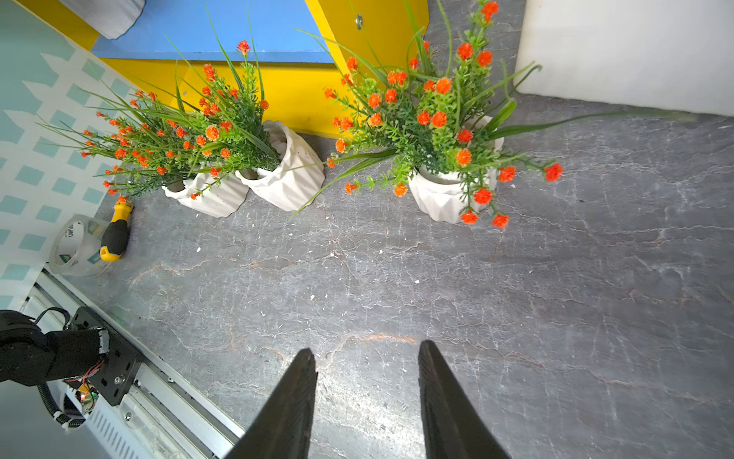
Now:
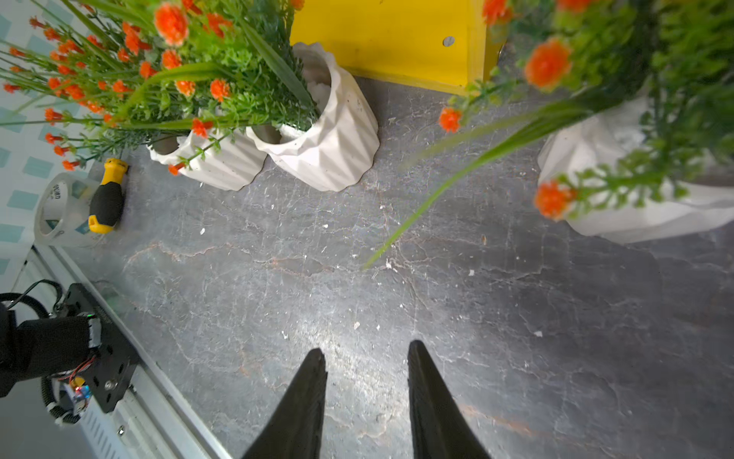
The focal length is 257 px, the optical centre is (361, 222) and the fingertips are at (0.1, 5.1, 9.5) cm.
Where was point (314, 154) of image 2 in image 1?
[279, 185]
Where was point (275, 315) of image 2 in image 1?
[256, 301]
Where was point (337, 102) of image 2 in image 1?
[290, 154]
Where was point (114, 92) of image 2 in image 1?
[164, 155]
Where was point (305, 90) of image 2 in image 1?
[270, 148]
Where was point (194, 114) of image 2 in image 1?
[205, 165]
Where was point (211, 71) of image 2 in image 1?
[220, 144]
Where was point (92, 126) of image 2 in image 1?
[138, 176]
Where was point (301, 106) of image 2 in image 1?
[268, 157]
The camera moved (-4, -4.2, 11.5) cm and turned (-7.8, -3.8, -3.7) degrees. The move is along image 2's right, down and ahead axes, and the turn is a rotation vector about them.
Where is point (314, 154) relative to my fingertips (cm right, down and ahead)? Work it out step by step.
Same point in image 1: (279, 185)
Lens distortion: small, but non-square pixels can throw off triangulation
Depth by eye ~ 18.8 cm
Right of the camera ~ -3.4 cm
Down from the camera ~ -4.6 cm
Offset = (right, down, depth) - fingertips = (-3.4, -4.6, 18.8) - (0.1, 5.1, 9.5) = (-3.5, -9.7, 9.3) cm
Between the fingers? no
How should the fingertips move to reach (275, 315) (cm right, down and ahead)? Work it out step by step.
Same point in image 1: (256, 301)
Lens distortion: small
With the camera's turn undone = (256, 301) rotated by (7.8, 3.8, 3.7) degrees = (275, 257)
Parallax in y = 257 - 315 = -58 px
Pixels from centre = 257 - 222 = 35 px
Depth = (focal length * move down - pixels from centre * move ahead) / parallax = (257 * (-4.2) - 35 * 11.5) / (-58) = (-1079.4 - 402.5) / (-58) = -1481.9 / (-58) = 25.6 cm
Right of the camera ~ -8.5 cm
Down from the camera ~ 8.6 cm
Offset = (right, down, depth) - fingertips = (-8.5, 8.6, 25.6) - (0.1, 5.1, 9.5) = (-8.6, 3.5, 16.1) cm
Between the fingers? no
